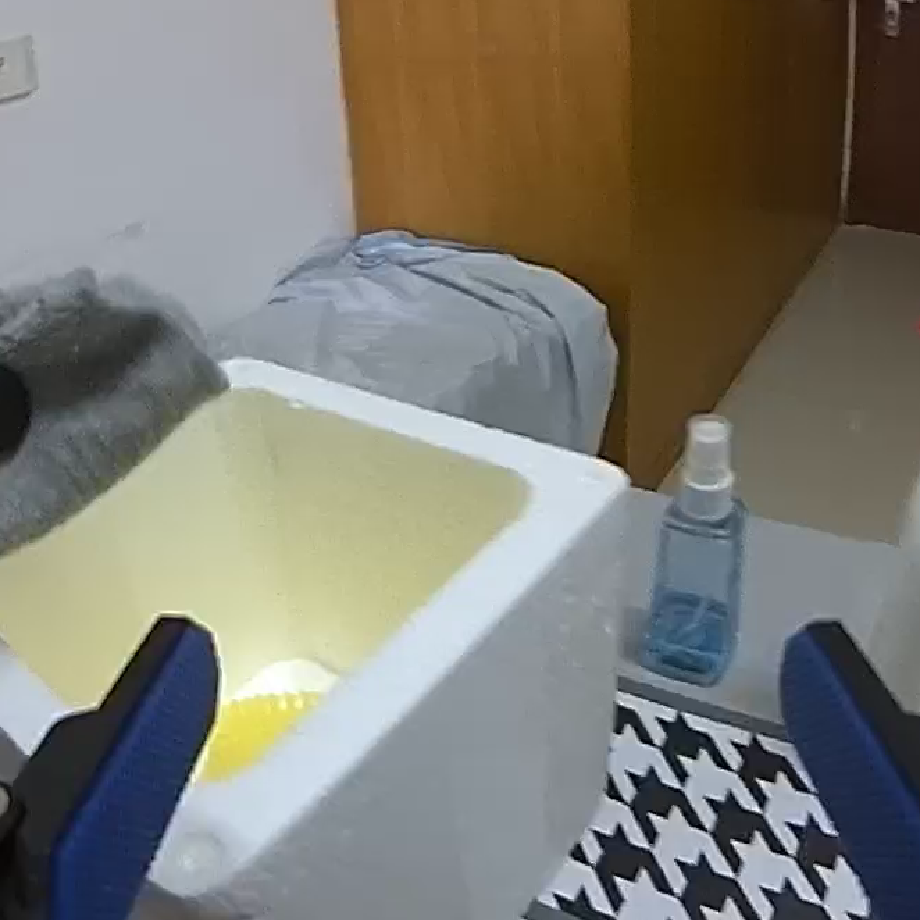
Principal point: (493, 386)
Query: Tell me the x, y and z of the small blue spray bottle as seen from the camera, in millimeters, with x forward, y left, z up.
Result: (350, -86, -57)
